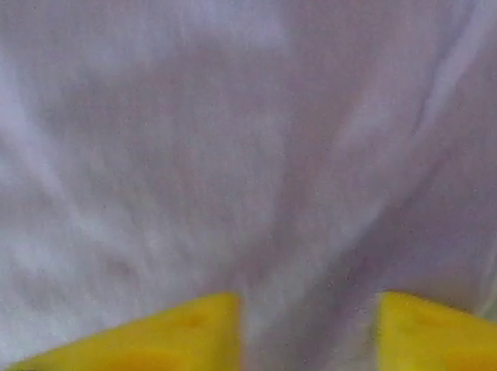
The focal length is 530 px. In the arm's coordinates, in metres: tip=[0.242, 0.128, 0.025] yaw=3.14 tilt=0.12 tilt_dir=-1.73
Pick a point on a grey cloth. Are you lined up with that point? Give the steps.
Grey cloth: at (204, 47)
Going straight down, the gripper lands at: (310, 275)
Offset right in the image ≈ -0.018 m
Offset up in the image ≈ 0.047 m
Image right, in the arm's axes = (cos(yaw), sin(yaw)) = (cos(3.14), sin(3.14)) = (-1.000, 0.002)
Image up, in the arm's axes = (-sin(yaw), cos(yaw)) = (-0.002, -1.000)
Move = offset right × image right + offset up × image up = -0.018 × (-1.000, 0.002) + 0.047 × (-0.002, -1.000) = (0.018, -0.047) m
Target = tip + move = (0.242, 0.128) + (0.018, -0.047) = (0.260, 0.081) m
Distance to move = √(0.018² + (-0.047)²) = 0.050 m
Lined up (within 0.02 m)? 0.050 ≥ 0.02, so no
